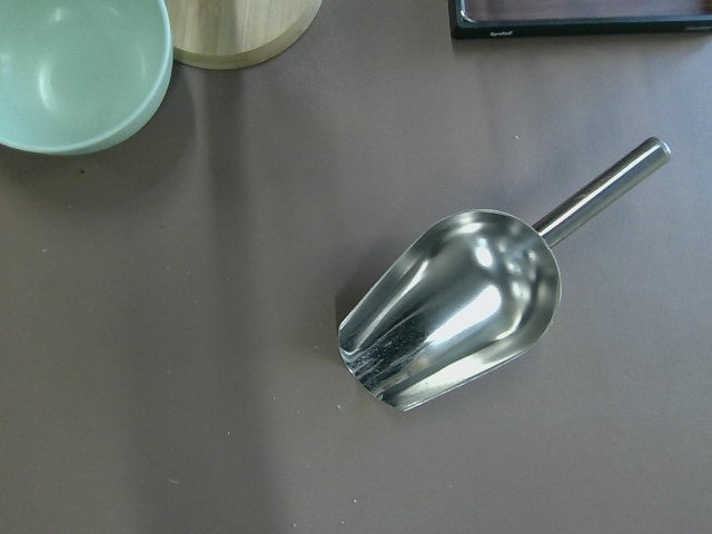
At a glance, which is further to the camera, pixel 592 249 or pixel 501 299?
pixel 592 249

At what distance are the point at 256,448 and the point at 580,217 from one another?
0.258 metres

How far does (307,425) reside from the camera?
346 mm

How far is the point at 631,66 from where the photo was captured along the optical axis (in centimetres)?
37.5

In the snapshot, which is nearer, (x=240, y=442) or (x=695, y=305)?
(x=240, y=442)

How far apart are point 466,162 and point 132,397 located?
0.911 feet

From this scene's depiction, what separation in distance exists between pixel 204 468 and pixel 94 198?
0.195 meters

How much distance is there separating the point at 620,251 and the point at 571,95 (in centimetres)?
11.8

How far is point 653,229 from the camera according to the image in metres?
0.369

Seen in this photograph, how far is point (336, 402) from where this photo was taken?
0.349 m

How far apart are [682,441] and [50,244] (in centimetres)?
45.6

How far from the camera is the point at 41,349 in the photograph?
0.339m

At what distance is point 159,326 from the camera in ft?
1.130

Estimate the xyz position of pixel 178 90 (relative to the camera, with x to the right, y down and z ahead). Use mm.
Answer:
(-123, -121, 355)

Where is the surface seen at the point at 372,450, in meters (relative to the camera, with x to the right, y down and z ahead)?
(0.010, 0.125, 0.348)

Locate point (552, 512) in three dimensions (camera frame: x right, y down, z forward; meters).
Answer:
(0.134, 0.169, 0.352)

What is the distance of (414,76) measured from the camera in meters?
0.365

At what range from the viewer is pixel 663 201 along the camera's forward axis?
0.371 meters

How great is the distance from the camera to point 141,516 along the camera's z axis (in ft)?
1.098

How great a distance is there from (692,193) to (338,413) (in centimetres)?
29.9
